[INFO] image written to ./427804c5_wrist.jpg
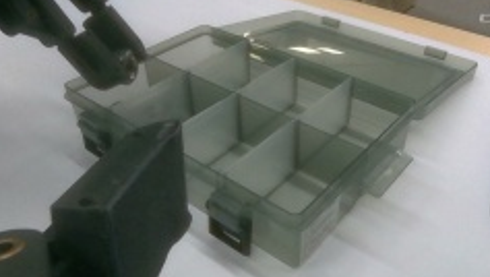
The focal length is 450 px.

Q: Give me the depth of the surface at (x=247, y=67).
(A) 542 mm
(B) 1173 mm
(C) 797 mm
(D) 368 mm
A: (D) 368 mm
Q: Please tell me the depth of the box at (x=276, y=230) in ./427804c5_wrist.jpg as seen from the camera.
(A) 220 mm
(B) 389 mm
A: (A) 220 mm
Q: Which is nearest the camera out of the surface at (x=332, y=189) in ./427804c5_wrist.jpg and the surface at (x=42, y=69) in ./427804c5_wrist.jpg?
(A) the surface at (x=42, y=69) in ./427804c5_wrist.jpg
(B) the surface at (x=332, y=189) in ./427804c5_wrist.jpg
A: (B) the surface at (x=332, y=189) in ./427804c5_wrist.jpg
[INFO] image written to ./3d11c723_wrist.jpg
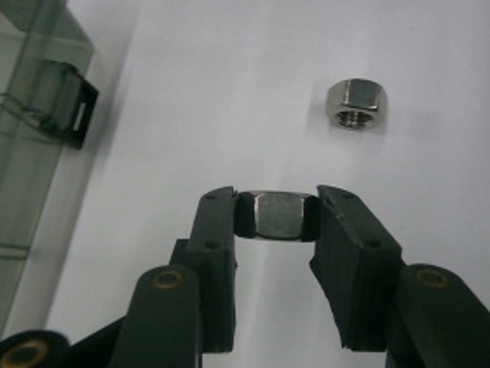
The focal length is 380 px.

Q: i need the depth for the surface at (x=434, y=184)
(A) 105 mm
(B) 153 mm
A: (B) 153 mm
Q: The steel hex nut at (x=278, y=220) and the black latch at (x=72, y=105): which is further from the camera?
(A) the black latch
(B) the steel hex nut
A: (A) the black latch
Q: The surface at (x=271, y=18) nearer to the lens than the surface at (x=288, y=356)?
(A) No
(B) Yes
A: (A) No
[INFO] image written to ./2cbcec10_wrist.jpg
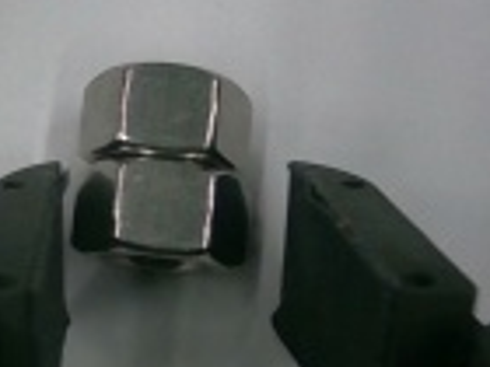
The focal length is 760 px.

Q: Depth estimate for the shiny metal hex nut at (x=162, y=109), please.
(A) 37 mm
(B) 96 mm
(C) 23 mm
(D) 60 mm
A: (B) 96 mm
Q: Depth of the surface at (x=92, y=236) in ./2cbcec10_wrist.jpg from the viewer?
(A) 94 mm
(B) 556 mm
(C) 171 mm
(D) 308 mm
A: (A) 94 mm
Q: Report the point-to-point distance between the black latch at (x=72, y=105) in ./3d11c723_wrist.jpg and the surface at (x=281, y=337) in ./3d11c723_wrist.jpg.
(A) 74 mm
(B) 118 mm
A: (B) 118 mm
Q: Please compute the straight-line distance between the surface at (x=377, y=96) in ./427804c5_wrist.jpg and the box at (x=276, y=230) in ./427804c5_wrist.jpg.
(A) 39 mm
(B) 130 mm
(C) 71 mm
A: (B) 130 mm
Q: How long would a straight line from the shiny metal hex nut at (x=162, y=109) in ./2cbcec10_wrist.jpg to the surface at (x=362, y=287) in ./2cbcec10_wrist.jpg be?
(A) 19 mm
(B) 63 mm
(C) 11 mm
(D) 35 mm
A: (D) 35 mm
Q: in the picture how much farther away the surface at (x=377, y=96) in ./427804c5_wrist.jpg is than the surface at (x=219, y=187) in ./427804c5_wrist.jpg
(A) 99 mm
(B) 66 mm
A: (B) 66 mm
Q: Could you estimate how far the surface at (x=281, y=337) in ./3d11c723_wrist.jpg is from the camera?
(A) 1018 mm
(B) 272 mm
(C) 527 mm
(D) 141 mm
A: (D) 141 mm
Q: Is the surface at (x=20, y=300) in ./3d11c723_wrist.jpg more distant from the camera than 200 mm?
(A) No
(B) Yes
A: (A) No
